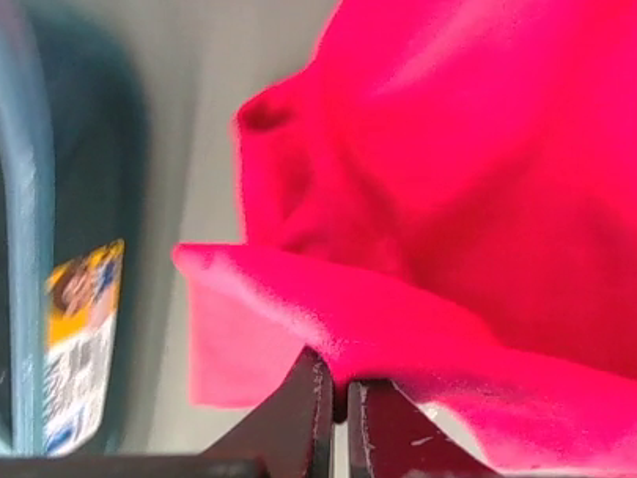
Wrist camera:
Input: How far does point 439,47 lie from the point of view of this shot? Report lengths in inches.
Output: 7.6
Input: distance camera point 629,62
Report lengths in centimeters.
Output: 17.1
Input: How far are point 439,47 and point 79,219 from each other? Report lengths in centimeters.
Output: 16.6
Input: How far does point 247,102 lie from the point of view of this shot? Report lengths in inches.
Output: 9.4
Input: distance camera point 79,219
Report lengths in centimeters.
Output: 26.7
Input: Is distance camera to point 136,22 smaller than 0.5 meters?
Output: yes
